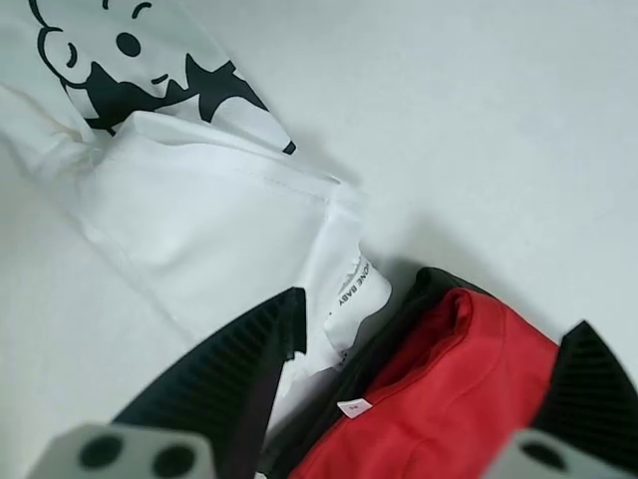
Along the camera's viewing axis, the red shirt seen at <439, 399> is 23.1 cm out.
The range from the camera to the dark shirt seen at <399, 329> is 25.0 cm.
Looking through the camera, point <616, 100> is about 28.4 cm away.
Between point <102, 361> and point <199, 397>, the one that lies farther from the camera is point <102, 361>.
